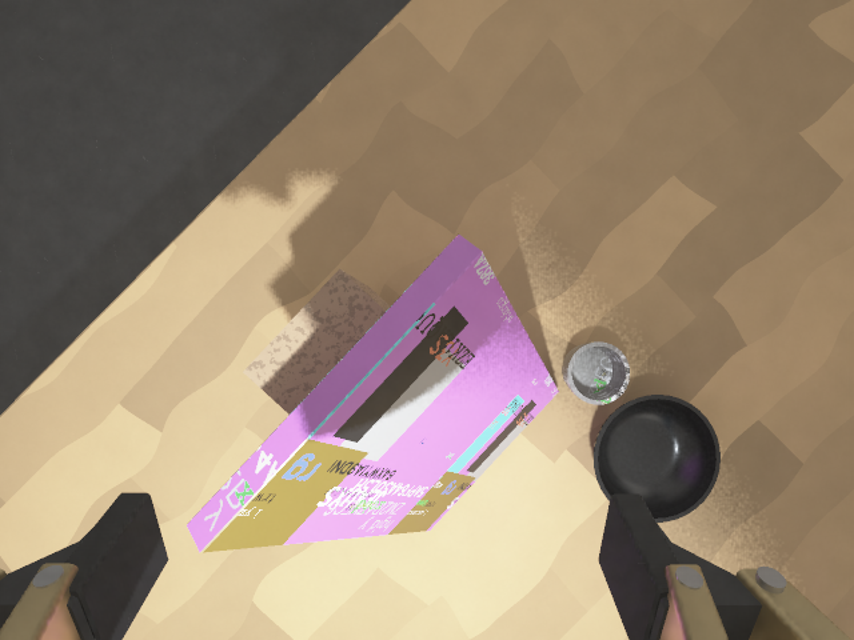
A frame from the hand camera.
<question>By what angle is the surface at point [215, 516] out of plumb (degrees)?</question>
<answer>59 degrees.</answer>
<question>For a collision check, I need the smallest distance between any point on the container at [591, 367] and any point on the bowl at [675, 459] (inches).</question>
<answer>0.2 in.</answer>
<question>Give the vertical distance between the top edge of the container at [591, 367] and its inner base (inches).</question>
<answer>0.7 in.</answer>
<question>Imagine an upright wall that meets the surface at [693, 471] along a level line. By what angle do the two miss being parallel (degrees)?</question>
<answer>35 degrees.</answer>
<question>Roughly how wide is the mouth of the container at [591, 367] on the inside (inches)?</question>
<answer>1.5 in.</answer>
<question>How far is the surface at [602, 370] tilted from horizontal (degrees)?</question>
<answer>0 degrees.</answer>
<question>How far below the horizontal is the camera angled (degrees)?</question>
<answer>88 degrees.</answer>
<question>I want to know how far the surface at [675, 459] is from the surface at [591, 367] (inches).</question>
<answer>3.6 in.</answer>
